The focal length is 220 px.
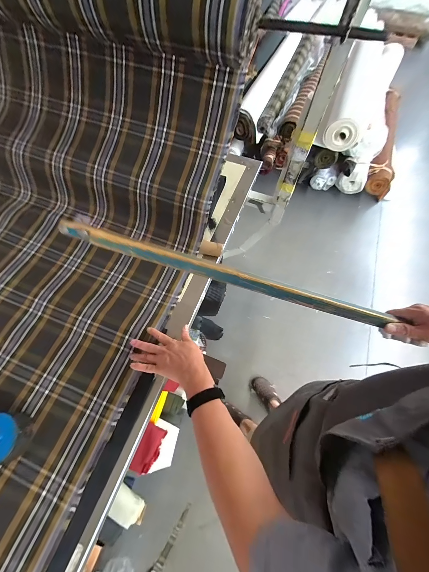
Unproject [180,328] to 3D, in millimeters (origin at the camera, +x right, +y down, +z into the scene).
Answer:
(-87, 107, 568)

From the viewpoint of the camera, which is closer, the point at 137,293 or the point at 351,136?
the point at 137,293

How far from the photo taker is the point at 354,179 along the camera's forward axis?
1693 mm

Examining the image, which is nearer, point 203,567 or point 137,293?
point 137,293

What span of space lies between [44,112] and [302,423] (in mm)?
1030

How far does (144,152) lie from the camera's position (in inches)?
23.51

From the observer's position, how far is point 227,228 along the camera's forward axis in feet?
2.34

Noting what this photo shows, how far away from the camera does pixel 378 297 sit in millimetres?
2142

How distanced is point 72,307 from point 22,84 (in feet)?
2.15

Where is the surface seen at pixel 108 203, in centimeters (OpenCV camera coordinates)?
(-31.2, -24.1, 65.3)

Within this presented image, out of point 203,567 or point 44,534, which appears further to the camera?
point 203,567

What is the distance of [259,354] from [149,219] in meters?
1.01

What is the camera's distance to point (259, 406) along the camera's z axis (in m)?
1.20

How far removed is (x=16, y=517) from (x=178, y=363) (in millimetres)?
396

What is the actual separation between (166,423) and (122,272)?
599 mm

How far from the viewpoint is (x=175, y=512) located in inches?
40.05

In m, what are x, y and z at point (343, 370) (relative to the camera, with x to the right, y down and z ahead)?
(0.677, 0.444, 1.173)

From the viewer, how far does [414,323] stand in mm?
402

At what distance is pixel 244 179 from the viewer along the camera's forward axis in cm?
80.9

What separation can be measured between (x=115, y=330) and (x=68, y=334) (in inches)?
4.65

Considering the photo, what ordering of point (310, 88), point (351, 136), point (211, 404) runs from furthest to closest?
point (310, 88) > point (351, 136) > point (211, 404)

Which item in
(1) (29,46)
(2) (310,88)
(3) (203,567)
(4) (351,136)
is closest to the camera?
(1) (29,46)

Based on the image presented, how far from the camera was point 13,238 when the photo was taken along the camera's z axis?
0.66m
